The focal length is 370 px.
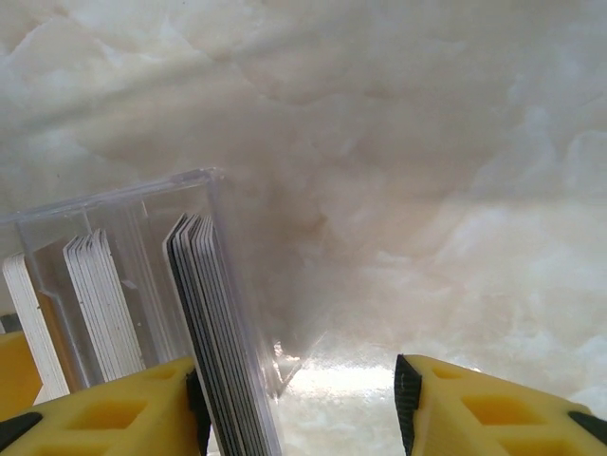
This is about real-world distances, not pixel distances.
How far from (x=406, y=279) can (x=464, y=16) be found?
0.312 ft

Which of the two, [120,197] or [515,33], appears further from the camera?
[120,197]

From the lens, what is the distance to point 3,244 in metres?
0.169

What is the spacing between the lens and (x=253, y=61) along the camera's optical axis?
138 mm

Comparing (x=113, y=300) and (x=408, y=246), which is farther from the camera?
(x=408, y=246)

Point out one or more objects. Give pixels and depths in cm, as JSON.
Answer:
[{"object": "credit cards", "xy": [204, 304], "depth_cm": 7.3}]

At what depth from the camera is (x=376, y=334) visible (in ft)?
0.501

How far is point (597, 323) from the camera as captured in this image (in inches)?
5.49

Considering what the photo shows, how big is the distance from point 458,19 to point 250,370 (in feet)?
0.423

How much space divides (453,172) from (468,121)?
0.018 meters

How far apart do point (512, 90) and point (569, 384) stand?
0.115 m

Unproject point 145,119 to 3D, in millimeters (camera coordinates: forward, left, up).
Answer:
(148, 63, 45)

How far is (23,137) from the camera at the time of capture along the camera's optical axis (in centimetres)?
15.7

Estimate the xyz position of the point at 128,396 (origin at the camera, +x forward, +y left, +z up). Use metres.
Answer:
(0.070, 0.033, -0.031)

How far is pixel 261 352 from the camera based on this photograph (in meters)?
0.162

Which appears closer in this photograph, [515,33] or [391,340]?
[515,33]

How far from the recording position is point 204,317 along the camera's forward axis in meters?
0.073

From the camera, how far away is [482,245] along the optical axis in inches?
5.50
